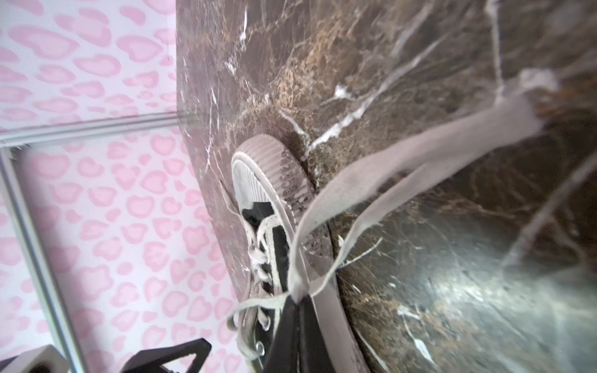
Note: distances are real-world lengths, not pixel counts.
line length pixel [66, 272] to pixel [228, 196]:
54.1 cm
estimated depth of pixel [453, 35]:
6.8 cm
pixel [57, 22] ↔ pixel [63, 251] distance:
51.4 cm
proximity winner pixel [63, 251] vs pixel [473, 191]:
pixel [473, 191]
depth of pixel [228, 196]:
38.2 cm
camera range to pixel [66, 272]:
54.6 cm
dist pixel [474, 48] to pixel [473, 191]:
4.4 cm
